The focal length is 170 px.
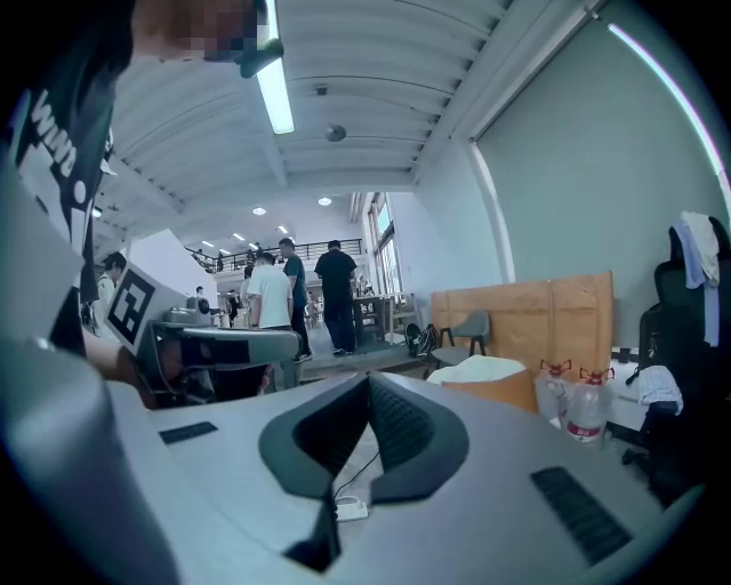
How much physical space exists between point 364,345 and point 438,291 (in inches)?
55.36

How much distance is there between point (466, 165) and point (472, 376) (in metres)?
1.93

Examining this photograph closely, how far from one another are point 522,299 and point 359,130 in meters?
2.33

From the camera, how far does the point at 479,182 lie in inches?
52.21

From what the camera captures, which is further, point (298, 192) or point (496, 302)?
point (298, 192)

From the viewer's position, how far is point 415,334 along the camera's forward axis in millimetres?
2354

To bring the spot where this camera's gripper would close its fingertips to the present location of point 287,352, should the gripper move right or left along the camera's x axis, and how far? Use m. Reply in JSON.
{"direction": "left", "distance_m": 0.061}

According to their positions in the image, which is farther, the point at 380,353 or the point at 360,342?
the point at 360,342

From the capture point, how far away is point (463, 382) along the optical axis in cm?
85.9

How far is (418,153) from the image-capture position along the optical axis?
200.2 cm

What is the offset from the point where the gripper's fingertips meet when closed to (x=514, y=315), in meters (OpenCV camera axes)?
(1.203, 0.162, 1.011)

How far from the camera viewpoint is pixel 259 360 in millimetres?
123

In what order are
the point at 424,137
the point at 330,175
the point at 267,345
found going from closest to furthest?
the point at 267,345 → the point at 424,137 → the point at 330,175

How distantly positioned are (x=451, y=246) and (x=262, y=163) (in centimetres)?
264.8

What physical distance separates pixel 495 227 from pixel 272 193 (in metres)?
2.76

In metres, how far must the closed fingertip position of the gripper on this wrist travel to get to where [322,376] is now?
2.13

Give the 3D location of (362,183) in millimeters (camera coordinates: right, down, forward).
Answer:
(-37, -1543, 2281)

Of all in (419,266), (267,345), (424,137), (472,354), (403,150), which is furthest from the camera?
(419,266)

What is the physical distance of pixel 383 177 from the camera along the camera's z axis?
233.0cm

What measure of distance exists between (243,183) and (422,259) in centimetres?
301.6

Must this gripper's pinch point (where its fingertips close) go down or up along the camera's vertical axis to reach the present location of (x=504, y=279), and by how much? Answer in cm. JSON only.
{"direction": "up", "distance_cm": 13.9}

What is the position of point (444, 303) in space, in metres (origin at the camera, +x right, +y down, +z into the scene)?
(1.016, 0.182, 2.074)

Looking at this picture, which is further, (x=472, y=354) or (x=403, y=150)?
(x=403, y=150)

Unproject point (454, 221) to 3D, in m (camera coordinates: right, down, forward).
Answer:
(1.038, -0.796, 1.807)

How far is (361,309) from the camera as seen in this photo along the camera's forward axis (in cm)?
298.9

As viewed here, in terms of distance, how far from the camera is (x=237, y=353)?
4.53 inches

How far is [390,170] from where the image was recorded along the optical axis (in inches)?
92.39
